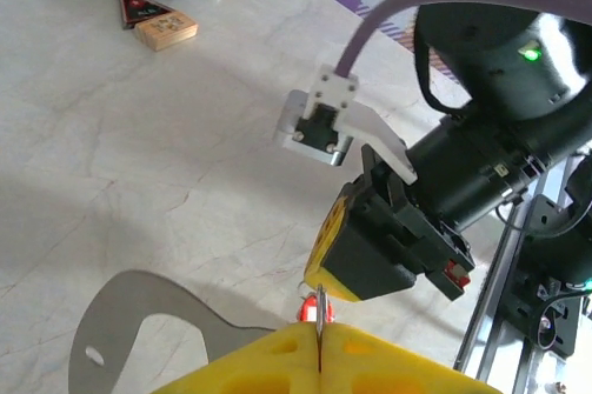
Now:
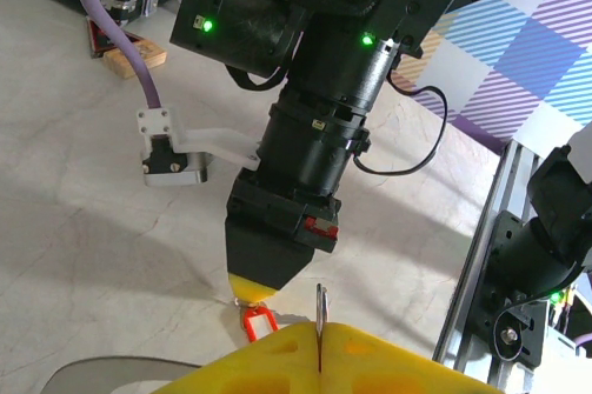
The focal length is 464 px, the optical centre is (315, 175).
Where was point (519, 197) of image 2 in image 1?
[556, 181]
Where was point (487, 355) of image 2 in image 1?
[518, 342]
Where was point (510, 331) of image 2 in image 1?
[543, 319]
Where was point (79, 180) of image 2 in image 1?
[111, 153]
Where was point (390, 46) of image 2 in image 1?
moved
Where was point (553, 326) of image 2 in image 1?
[587, 315]
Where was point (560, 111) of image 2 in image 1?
out of view
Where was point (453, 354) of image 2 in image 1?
[483, 341]
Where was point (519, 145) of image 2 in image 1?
hidden
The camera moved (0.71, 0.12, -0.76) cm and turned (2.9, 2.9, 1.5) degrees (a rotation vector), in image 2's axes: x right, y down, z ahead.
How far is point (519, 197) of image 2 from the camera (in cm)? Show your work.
Match in image 1: (556, 181)
Lens distortion: small
Corrected for the turn = (556, 181) rotated by (-2.9, -2.9, -1.5) degrees = (528, 198)
Shift in x = 528 - 519 = 9 px, too small to triangulate
Estimated depth ~ 60.8 cm
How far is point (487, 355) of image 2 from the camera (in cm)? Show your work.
Match in image 1: (518, 342)
Lens distortion: small
Corrected for the turn = (518, 342) rotated by (-2.9, -2.9, -1.5) degrees = (499, 360)
Shift in x = 499 - 487 = 12 px
Pixels from centre = 499 - 315 = 184 px
Depth = (focal length * move right - pixels from centre * move ahead) / shift = (464 * 0.71 - 184 * (-0.76)) / 12 = (329.44 - (-139.84)) / 12 = 469.28 / 12 = 39.1 cm
